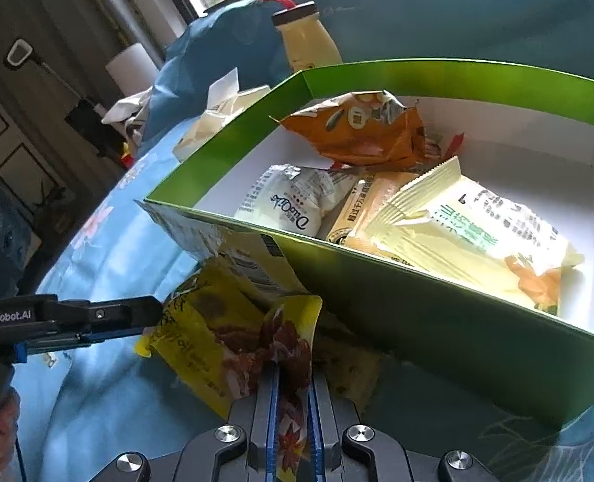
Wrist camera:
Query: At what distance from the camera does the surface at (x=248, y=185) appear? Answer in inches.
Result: Somewhere near 11.0in.
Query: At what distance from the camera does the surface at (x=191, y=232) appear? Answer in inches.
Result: Somewhere near 7.1in.
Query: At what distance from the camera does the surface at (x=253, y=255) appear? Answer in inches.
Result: Somewhere near 5.4in.
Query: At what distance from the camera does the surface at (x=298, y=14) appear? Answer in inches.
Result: Somewhere near 13.1in.
